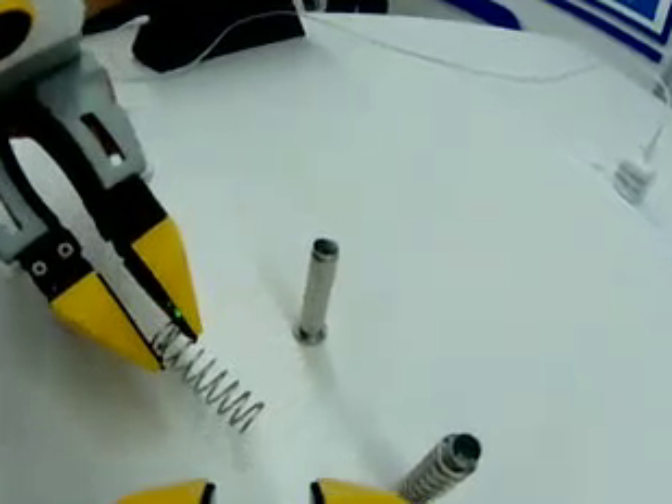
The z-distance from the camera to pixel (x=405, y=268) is 269 millimeters.
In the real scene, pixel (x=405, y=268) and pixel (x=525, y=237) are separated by 108 millimeters, point to point.
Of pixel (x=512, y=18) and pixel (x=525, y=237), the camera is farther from pixel (x=512, y=18).
